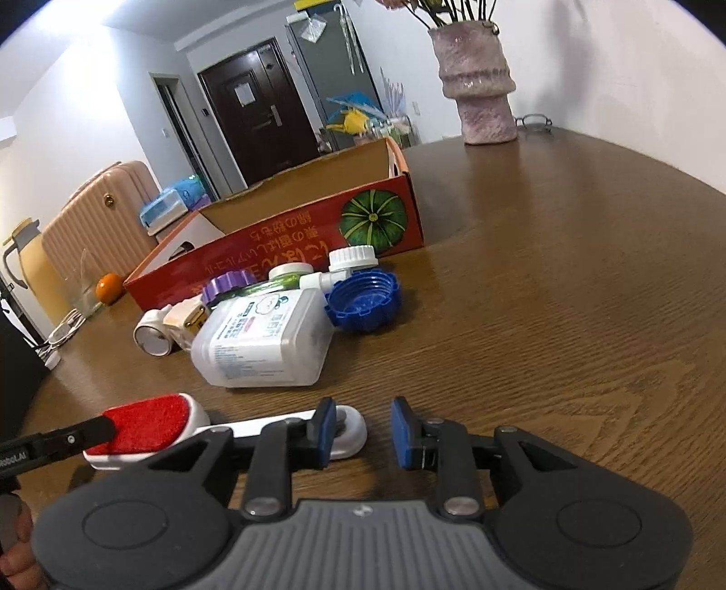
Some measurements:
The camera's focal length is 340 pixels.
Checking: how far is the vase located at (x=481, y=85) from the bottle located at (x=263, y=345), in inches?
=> 21.5 in
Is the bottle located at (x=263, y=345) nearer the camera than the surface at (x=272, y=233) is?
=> yes
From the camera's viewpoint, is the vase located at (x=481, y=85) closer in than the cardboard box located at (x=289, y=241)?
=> no
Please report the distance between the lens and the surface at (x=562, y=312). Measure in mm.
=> 186 mm
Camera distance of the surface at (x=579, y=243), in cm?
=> 22.9 cm
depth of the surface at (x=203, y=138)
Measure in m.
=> 3.383 m
